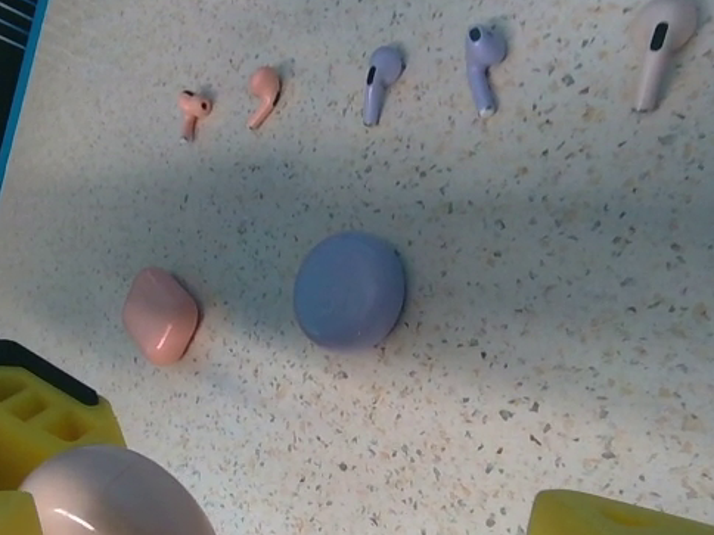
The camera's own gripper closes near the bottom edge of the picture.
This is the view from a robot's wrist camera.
Question: Lateral shift needed to align the end effector with the blue case near 348,289 (meters)? Use signs: + is right.
Answer: 0.027

Question: Lateral shift needed to align the end effector with the pink case near 161,316 (meters)? Positive means right.
Answer: -0.063

Question: Lateral shift needed to align the end effector with the pale earbud (meters)? Use signs: + is right.
Answer: 0.108

Question: What's the along-axis gap between the gripper tips and the blue case near 348,289 (meters)?
Answer: 0.132

